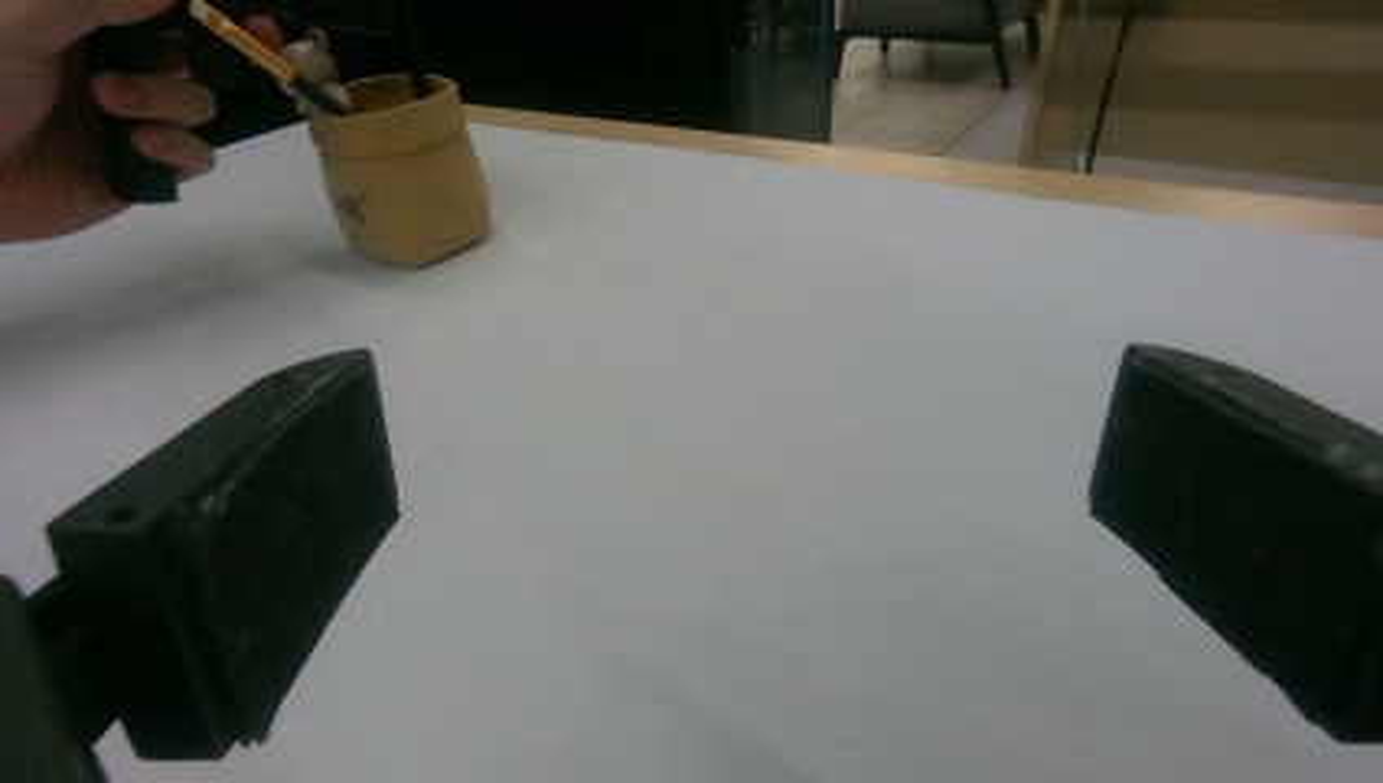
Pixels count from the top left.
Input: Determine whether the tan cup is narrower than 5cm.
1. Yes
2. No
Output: 2
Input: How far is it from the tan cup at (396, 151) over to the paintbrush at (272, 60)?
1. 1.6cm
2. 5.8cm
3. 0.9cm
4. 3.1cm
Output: 2
